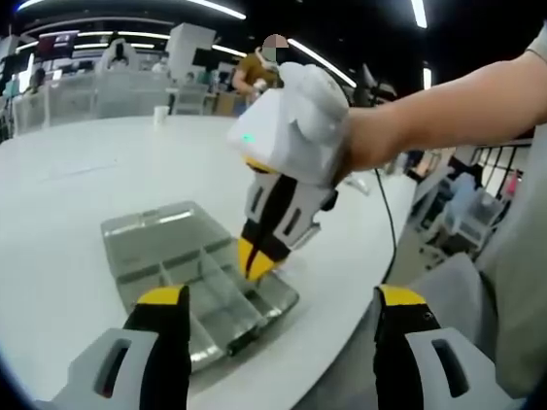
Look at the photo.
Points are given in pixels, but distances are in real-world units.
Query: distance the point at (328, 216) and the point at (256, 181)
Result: I'd say 0.320 metres.
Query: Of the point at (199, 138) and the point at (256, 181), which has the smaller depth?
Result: The point at (256, 181) is closer to the camera.
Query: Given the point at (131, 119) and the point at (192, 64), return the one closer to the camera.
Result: Pretty sure it's the point at (131, 119).
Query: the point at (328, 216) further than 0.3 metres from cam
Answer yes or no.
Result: Yes.
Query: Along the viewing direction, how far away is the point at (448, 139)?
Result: I'd estimate 0.159 metres.
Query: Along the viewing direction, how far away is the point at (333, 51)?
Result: That's 3.645 metres.
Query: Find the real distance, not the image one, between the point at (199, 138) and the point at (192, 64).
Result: approx 3.569 metres
